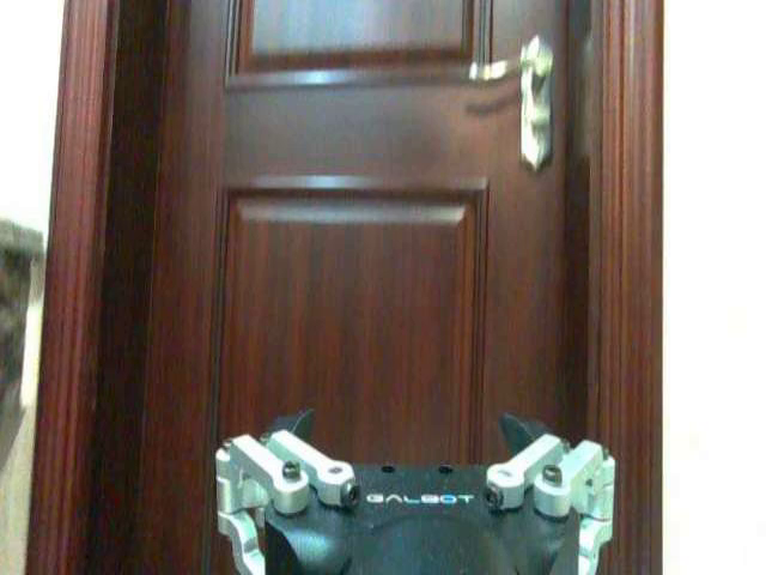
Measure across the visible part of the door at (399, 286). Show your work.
Real size: about 65.9 cm
Opposite edges: (152, 286), (561, 286)
Size in the image = 561 - 152 = 409 px
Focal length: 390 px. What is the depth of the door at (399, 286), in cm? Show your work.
Distance = focal length * real size / size in the image = 390 * 65.9 / 409 = 62.8 cm
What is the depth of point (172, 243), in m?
0.658
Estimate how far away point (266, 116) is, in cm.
65.1
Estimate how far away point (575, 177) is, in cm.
53.6
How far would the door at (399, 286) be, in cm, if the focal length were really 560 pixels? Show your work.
Distance = focal length * real size / size in the image = 560 * 65.9 / 409 = 90.2 cm
